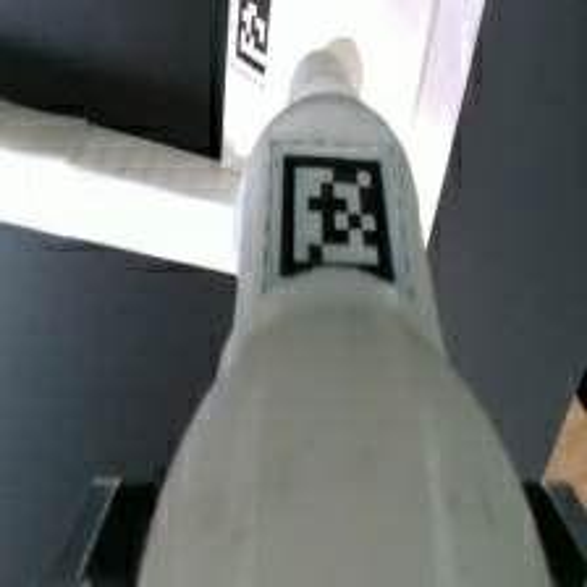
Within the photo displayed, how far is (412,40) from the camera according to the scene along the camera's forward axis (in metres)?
0.186

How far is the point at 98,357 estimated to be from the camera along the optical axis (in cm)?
24.0

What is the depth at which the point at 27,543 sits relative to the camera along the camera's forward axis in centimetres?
27.6

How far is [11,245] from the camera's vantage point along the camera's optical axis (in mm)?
215

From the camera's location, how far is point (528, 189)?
0.783 feet

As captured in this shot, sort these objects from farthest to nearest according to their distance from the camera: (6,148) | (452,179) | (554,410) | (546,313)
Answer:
(554,410), (546,313), (452,179), (6,148)

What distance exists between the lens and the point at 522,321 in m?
0.266

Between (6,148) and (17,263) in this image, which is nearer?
(6,148)

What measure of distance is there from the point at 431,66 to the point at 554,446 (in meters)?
0.214

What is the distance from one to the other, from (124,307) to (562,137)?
0.821 feet

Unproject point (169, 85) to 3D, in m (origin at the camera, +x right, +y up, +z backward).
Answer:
(-0.062, 0.055, -0.200)

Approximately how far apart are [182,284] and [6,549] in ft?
0.556

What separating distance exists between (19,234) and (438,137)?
211 millimetres

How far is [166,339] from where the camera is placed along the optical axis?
0.792 feet

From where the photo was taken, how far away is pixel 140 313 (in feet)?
0.770

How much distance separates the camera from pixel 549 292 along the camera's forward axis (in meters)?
0.261

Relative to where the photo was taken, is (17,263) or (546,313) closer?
(17,263)

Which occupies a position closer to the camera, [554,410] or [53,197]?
[53,197]

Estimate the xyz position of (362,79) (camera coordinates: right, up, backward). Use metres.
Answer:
(0.031, 0.056, -0.197)

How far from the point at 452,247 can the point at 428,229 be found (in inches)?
1.91

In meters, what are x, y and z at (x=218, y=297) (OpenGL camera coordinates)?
(-0.045, -0.003, -0.237)

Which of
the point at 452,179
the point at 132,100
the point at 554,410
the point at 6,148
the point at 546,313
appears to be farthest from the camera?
the point at 554,410

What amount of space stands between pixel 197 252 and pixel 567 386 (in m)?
0.255
